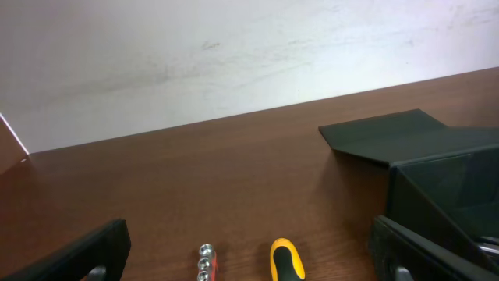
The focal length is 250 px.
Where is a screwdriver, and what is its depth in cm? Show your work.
Location: (286, 266)
Edges: (270, 259), (300, 259)
Apparent size = 300 - 270 = 30 px
Actual size ≈ 2.8 cm
Depth = focal length * actual size / apparent size = 250 * 2.8 / 30 = 23.3 cm
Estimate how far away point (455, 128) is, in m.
0.426
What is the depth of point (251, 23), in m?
0.536
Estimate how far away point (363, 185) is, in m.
0.348
